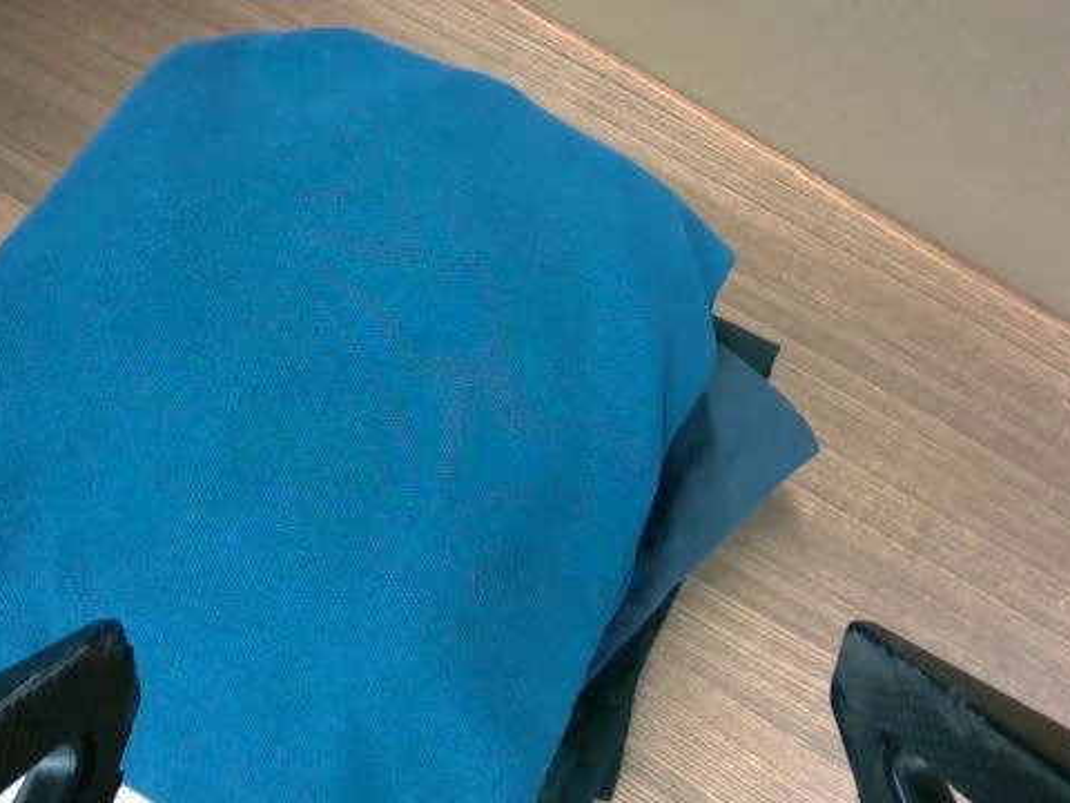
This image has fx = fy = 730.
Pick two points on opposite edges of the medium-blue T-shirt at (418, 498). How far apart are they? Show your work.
True span: about 26.6 cm
Opposite edges: (2, 243), (652, 642)
Span in the image = sqrt((652 - 2)^2 + (642 - 243)^2) = 763 px
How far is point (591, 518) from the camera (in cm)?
20.0
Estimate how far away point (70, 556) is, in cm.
18.6
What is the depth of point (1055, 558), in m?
0.37
